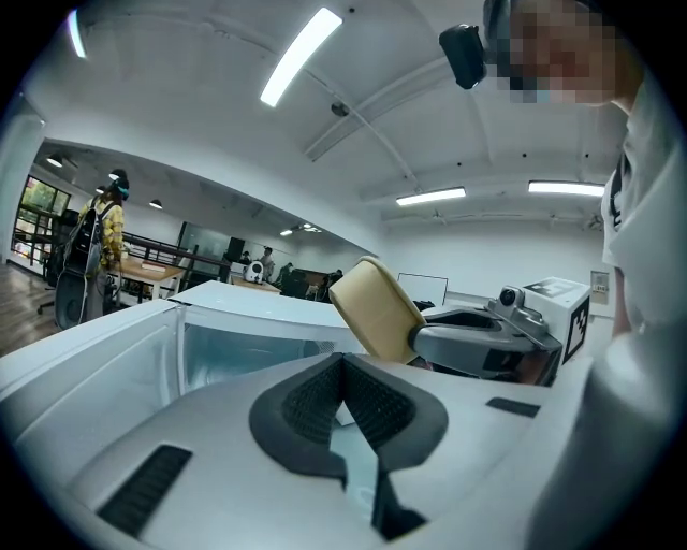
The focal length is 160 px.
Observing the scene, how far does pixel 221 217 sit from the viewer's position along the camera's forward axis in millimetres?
3331

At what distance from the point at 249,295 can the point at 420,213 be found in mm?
3995

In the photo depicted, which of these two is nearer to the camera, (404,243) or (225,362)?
(225,362)

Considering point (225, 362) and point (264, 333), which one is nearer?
point (264, 333)

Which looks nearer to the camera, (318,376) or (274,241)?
(318,376)

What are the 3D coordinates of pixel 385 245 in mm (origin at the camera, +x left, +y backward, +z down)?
(-1228, -4384, -772)

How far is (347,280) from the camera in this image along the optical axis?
0.415ft

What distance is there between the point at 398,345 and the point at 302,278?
3.307 metres

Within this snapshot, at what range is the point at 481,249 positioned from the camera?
267.5 centimetres

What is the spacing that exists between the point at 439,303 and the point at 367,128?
3427 mm

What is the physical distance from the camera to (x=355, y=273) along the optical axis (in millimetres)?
127

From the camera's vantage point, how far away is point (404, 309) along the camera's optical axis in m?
0.115

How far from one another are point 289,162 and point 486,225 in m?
4.147

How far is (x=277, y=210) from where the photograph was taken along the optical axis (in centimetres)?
274.1

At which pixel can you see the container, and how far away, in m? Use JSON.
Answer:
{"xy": [377, 310], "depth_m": 0.116}

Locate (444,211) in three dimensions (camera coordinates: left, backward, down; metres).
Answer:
(-2.255, -3.065, -1.359)

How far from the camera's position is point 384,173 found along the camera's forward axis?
2915 mm

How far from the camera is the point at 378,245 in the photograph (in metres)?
4.430
